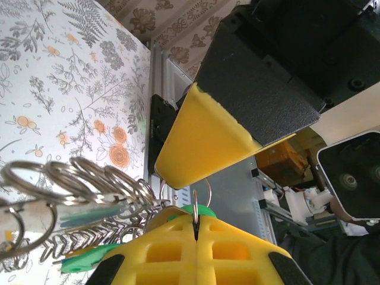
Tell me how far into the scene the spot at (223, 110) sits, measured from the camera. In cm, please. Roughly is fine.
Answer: About 9 centimetres.
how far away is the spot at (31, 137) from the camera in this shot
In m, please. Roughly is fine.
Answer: 0.27 metres, roughly.
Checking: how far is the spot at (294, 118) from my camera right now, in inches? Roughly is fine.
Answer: 4 inches, roughly.
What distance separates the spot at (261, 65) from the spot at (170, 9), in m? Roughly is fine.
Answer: Roughly 0.58 metres.
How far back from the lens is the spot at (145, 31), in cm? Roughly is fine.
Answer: Around 62 centimetres.
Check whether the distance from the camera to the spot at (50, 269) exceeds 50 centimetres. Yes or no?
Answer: no
